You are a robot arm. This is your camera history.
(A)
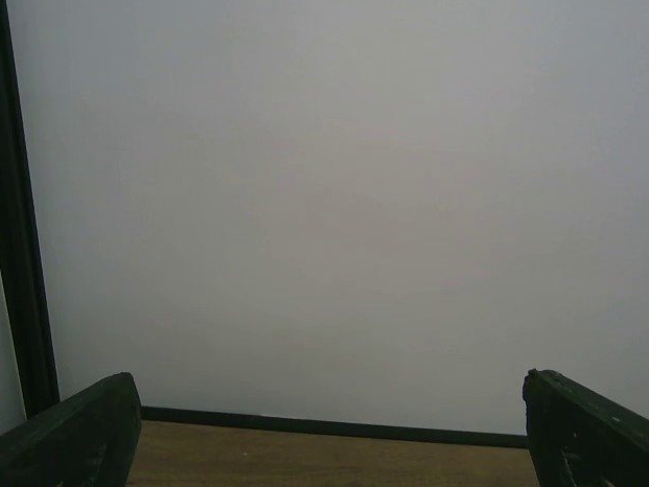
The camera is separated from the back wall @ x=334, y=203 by 48.6 cm.
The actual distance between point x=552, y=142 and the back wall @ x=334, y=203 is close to 26.1 cm.
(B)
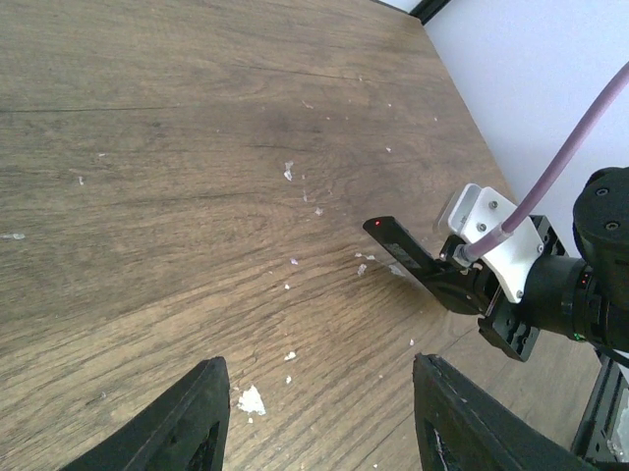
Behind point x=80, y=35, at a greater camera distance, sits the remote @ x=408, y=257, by 7.9 cm.
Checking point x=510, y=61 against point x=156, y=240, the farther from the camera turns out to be point x=510, y=61.
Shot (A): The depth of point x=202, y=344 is 55.4 cm.
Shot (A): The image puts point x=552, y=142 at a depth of 46.9 cm.
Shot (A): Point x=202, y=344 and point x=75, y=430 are 50.8 cm apart.
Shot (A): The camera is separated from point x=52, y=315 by 52.9 cm.
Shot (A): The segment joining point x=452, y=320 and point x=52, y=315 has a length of 53.1 cm.
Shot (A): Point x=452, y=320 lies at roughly 55.7 cm from the camera.
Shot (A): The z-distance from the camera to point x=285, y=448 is 53.8 cm.
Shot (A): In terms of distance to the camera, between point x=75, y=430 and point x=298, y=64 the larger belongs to point x=298, y=64.
